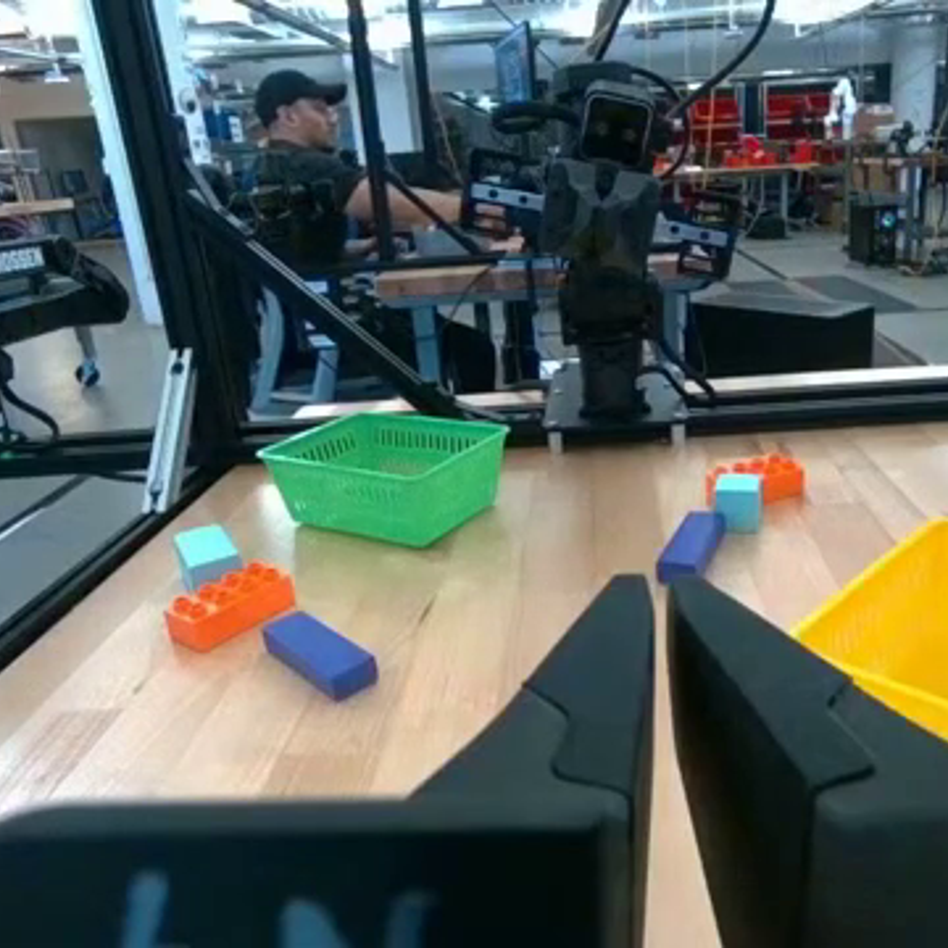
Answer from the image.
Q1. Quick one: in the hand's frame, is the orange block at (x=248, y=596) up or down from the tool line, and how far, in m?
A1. 0.180 metres down

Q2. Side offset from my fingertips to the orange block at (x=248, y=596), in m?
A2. 0.201 metres to the left

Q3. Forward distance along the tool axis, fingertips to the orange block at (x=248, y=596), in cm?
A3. 32.3 centimetres

